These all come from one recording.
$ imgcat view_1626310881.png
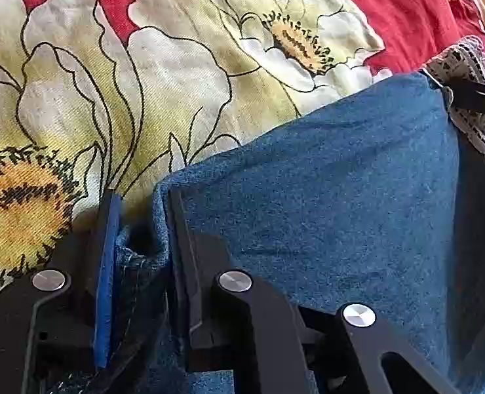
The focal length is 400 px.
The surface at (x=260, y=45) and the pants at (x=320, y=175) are 0.069 m apart.
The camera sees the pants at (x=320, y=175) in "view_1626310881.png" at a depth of 0.140 m.
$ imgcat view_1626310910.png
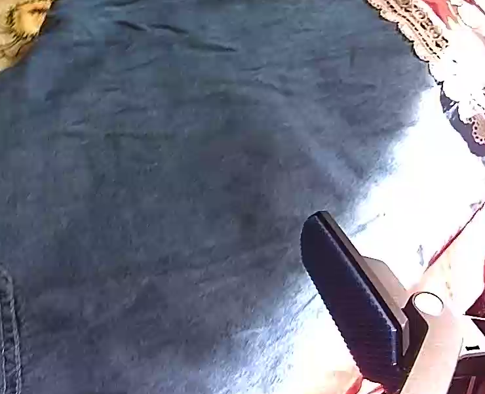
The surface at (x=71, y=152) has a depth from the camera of 0.157 m.
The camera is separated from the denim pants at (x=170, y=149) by 0.176 m.
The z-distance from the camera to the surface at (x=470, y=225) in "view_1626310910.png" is 0.232 m.
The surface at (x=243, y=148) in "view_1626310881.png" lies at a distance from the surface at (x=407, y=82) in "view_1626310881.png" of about 0.121 m.
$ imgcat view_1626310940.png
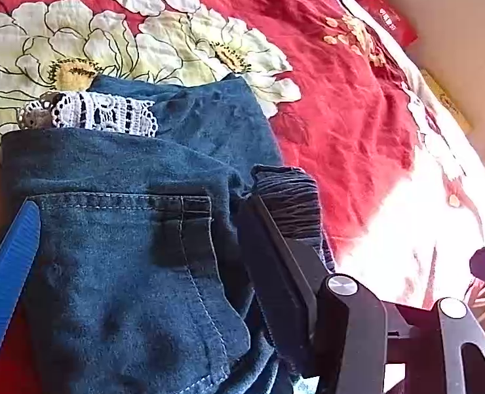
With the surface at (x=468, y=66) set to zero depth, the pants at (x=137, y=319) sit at -1.327 m.
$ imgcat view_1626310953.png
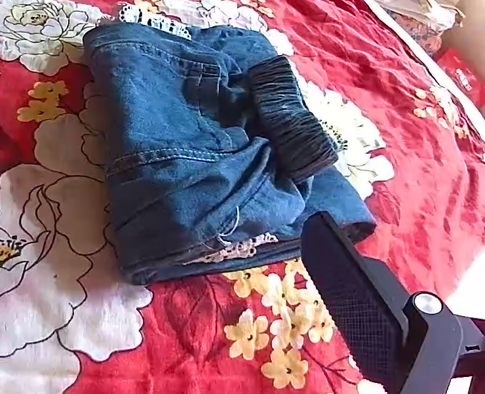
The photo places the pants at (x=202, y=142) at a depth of 0.219 m.
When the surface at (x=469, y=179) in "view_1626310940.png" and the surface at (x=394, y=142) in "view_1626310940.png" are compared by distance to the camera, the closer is the surface at (x=394, y=142) in "view_1626310940.png".
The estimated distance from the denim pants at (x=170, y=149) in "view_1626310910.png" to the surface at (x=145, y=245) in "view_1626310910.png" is 0.046 m.
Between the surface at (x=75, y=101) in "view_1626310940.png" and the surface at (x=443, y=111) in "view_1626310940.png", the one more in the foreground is the surface at (x=75, y=101) in "view_1626310940.png".
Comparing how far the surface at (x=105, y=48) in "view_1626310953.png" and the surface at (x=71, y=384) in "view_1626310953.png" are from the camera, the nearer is the surface at (x=71, y=384) in "view_1626310953.png".
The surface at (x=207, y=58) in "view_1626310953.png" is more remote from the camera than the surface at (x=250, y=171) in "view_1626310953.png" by 0.050 m.
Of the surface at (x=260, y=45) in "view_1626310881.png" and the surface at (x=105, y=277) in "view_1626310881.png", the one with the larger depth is the surface at (x=260, y=45) in "view_1626310881.png".
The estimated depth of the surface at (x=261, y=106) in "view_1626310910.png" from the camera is 0.199 m.
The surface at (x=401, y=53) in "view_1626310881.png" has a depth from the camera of 0.222 m.
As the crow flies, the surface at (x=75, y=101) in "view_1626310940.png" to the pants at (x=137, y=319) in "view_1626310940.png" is 0.108 m.
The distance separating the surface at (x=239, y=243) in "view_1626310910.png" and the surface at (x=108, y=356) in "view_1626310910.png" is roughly 0.069 m.
